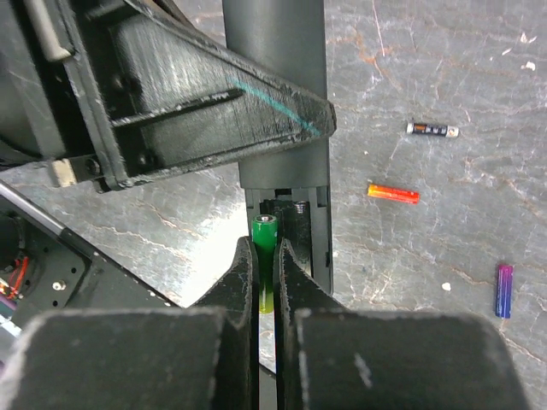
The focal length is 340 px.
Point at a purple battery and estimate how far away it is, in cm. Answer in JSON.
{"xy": [506, 269], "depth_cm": 27.2}
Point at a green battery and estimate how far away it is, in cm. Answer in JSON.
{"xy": [265, 224], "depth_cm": 12.9}
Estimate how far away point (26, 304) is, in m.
0.35
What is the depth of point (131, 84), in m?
0.13
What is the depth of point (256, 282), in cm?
10.0
